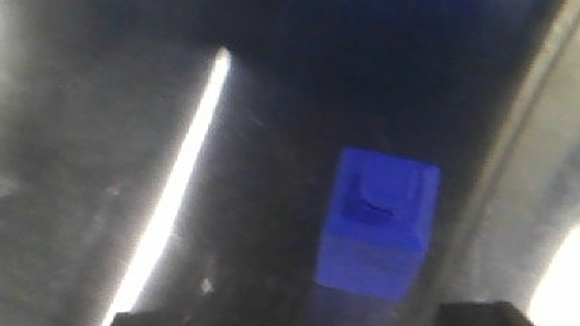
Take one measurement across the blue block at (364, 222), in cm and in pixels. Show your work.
True span ~ 4.7 cm
Endpoints: (329, 214), (429, 237)
Apparent span = sqrt((429 - 329)**2 + (237 - 214)**2) = 103 px
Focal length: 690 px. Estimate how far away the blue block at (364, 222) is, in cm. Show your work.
Depth = focal length * true span / apparent span = 690 * 4.7 / 103 = 31.5 cm
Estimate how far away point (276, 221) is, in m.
0.383
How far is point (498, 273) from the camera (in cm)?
37.5
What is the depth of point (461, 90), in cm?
44.0
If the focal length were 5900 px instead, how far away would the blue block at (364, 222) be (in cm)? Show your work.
Depth = focal length * true span / apparent span = 5900 * 4.7 / 103 = 269.2 cm
